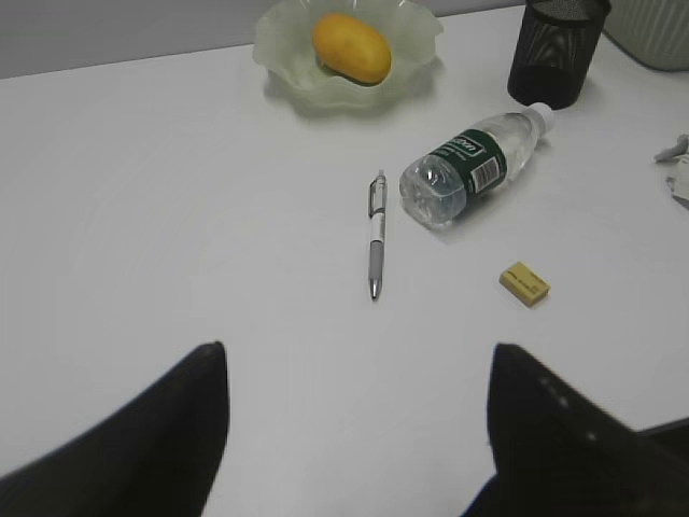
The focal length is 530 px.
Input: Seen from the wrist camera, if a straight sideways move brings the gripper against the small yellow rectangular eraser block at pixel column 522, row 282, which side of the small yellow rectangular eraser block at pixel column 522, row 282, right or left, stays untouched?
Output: right
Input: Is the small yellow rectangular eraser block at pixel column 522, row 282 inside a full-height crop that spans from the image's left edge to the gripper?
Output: no
